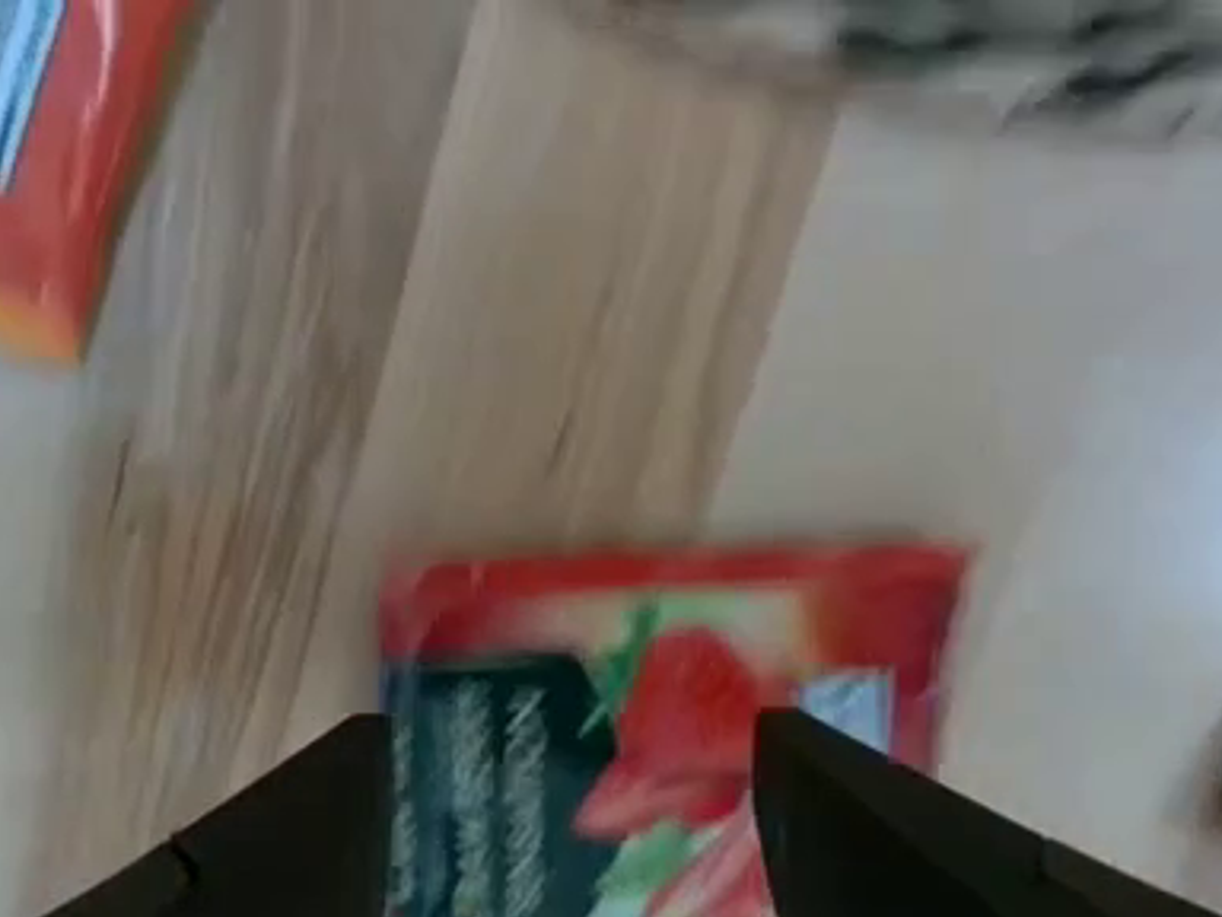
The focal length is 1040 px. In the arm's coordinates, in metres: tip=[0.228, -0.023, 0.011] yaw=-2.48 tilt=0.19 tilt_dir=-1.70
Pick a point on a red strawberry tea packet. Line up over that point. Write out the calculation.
Red strawberry tea packet: at (583, 679)
Going straight down, the gripper lands at: (551, 706)
Error right in the picture ≈ 0.005 m
Error up in the picture ≈ 0.003 m
Picture right, in the arm's axes = (cos(yaw), sin(yaw)) = (cos(-2.48), sin(-2.48)) = (-0.789, -0.614)
Picture up, in the arm's axes = (-sin(yaw), cos(yaw)) = (0.614, -0.789)
Move = error right × picture right + error up × picture up = 0.005 × (-0.789, -0.614) + 0.003 × (0.614, -0.789) = (-0.002, -0.005) m
New position = tip + move = (0.228, -0.023) + (-0.002, -0.005) = (0.226, -0.028) m
Distance to move = √((-0.002)² + (-0.005)²) = 0.005 m
Lined up before the move (within 0.02 m)? 0.005 < 0.02, so yes
